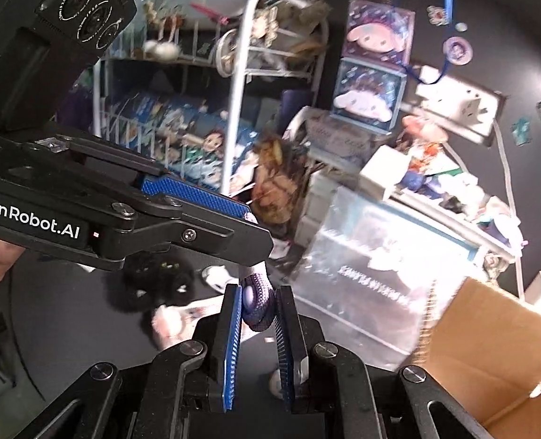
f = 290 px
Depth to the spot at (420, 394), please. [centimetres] It's about 5.8 centimeters away.
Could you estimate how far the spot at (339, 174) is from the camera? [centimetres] It's 39.9 centimeters away.
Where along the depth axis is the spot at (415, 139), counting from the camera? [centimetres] Roughly 35.5 centimeters.
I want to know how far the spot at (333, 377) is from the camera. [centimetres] I'd say 7.0 centimeters.
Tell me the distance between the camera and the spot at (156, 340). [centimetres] 27.6 centimeters from the camera.
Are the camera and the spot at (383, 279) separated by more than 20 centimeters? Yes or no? Yes
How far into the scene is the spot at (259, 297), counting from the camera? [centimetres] Close to 12.6 centimeters.
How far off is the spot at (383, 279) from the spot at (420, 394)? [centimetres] They're about 28.6 centimeters apart.
